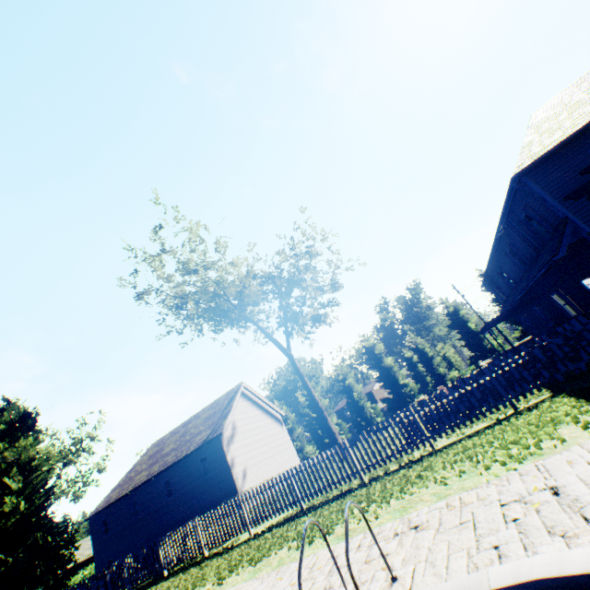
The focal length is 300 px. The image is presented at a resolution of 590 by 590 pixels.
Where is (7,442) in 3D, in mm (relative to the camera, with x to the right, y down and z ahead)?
(-15446, 7909, 15867)

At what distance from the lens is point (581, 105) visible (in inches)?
518

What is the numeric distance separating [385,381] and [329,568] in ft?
112

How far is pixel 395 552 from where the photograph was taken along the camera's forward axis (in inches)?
166

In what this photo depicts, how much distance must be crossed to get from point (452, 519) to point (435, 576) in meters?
1.26

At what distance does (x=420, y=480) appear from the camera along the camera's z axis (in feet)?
22.6

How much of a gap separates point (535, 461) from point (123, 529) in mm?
37439

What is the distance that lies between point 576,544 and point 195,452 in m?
28.8

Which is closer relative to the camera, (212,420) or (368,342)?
(212,420)

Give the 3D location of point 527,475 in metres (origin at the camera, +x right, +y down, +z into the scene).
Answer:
(3.42, 2.65, 4.34)

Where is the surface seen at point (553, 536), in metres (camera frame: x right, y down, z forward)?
(2.53, 2.36, 2.88)

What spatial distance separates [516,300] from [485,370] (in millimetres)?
12568

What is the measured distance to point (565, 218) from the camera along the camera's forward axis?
448 inches

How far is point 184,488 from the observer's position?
26.2 m

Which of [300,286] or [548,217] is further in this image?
[300,286]

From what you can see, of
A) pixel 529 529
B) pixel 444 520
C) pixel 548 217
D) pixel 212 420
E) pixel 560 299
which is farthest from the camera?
pixel 212 420

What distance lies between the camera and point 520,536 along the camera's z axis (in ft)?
10.3

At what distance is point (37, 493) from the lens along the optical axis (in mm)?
16047

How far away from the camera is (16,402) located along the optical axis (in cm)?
1808

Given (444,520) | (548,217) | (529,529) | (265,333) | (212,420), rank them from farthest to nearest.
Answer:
(212,420) > (265,333) > (548,217) > (444,520) > (529,529)

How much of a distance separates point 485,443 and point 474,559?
14.5 ft

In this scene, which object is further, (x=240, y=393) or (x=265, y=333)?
(x=240, y=393)

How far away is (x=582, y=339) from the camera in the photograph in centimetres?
817
